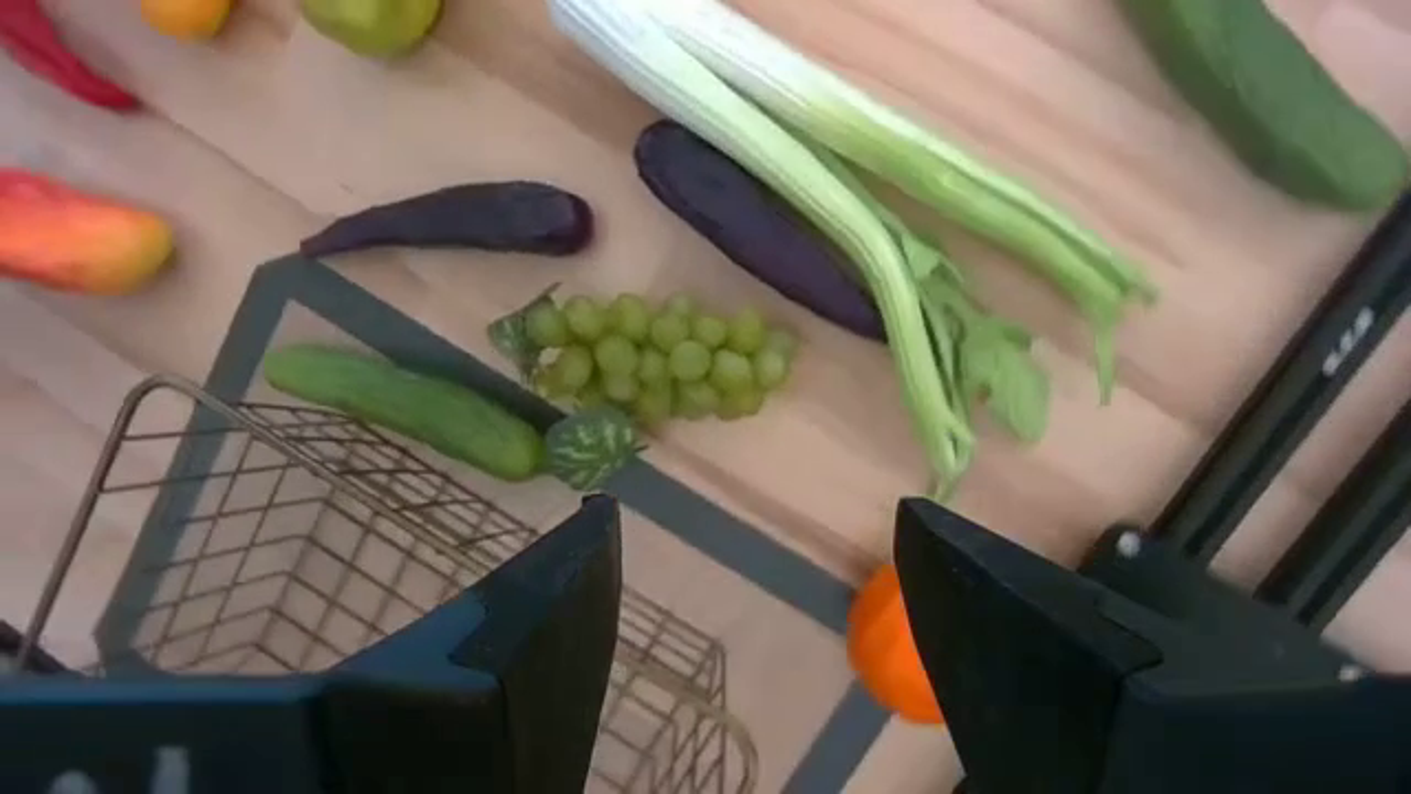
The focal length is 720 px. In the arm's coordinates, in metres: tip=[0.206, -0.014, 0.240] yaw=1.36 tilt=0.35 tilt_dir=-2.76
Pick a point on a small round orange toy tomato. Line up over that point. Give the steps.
Small round orange toy tomato: pixel (885, 658)
Where the gripper would land: (827, 406)
Gap right in the picture ≈ 0.028 m
Gap up in the picture ≈ -0.106 m
Picture right, in the arm's axes = (cos(yaw), sin(yaw)) = (cos(1.36), sin(1.36)) = (0.209, 0.978)
Picture up, in the arm's axes = (-sin(yaw), cos(yaw)) = (-0.978, 0.209)
Move = gap right · picture right + gap up · picture up = 0.028 · (0.209, 0.978) + (-0.106) · (-0.978, 0.209) = (0.110, 0.005) m
Target = tip + move = (0.206, -0.014) + (0.110, 0.005) = (0.316, -0.009) m
Distance to move = √(0.110² + 0.005²) = 0.110 m
Lined up before the move (within 0.02 m)? 0.110 ≥ 0.02, so no
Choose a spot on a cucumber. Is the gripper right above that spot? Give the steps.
Cucumber: pixel (1310, 142)
Where the gripper would land: (827, 406)
Gap right in the picture ≈ 0.192 m
Gap up in the picture ≈ 0.111 m
Picture right, in the arm's axes = (cos(yaw), sin(yaw)) = (cos(1.36), sin(1.36)) = (0.209, 0.978)
Picture up, in the arm's axes = (-sin(yaw), cos(yaw)) = (-0.978, 0.209)
Move = gap right · picture right + gap up · picture up = 0.192 · (0.209, 0.978) + 0.111 · (-0.978, 0.209) = (-0.068, 0.211) m
Target = tip + move = (0.206, -0.014) + (-0.068, 0.211) = (0.138, 0.197) m
Distance to move = √((-0.068)² + 0.211²) = 0.222 m
Lined up (within 0.02 m)? 0.222 ≥ 0.02, so no
